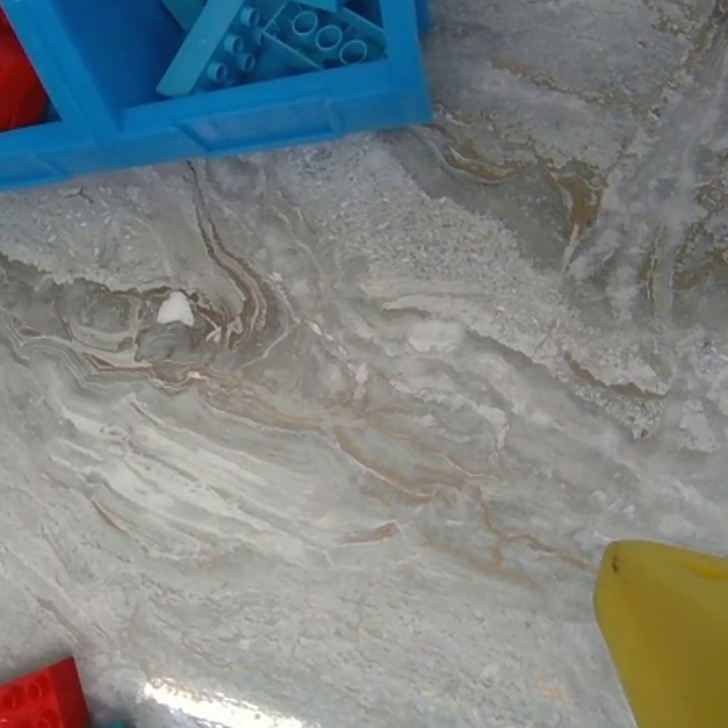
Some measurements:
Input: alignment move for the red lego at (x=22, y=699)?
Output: 12.3 cm to the left, then 21.6 cm down
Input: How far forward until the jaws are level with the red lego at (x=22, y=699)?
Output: 13.2 cm
